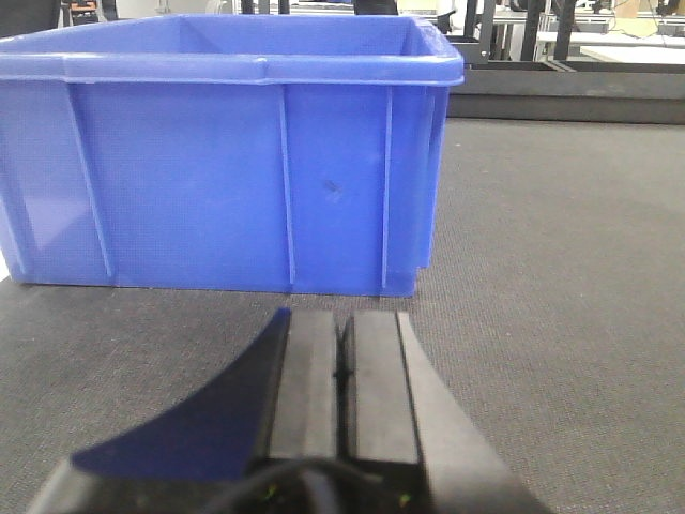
Query: Between the surface at 344,208 and the surface at 626,261, what's the distance?
A) 6.9 inches
B) 10.4 inches
C) 15.7 inches
Result: B)
Query: which one closer to camera, the surface at 626,261 or the surface at 642,426?
A) the surface at 626,261
B) the surface at 642,426
Result: B)
Query: From this vantage point, how far off is the surface at 587,97?
A) 36.1 inches
B) 78.7 inches
Result: A)
Query: Out of the surface at 344,208 and the surface at 539,460, which one is the farther away?
A) the surface at 539,460
B) the surface at 344,208
Result: B)
